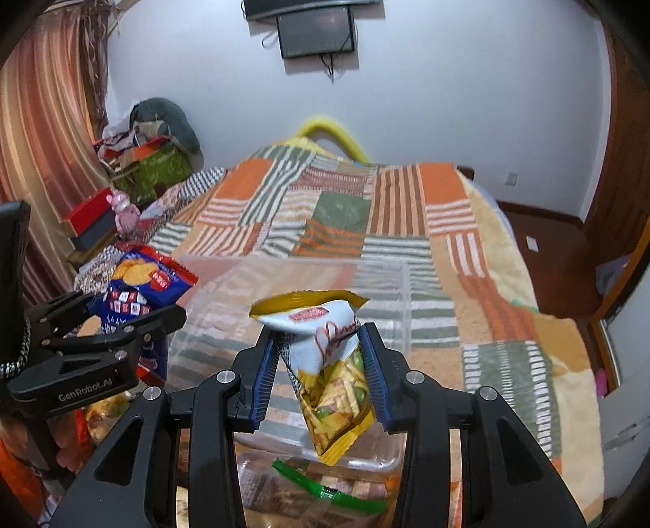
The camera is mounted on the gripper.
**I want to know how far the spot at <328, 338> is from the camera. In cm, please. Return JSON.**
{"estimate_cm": 10.2}

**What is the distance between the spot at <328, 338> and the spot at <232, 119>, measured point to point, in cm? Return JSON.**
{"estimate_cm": 168.3}

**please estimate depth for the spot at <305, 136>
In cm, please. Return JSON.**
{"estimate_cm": 135.4}

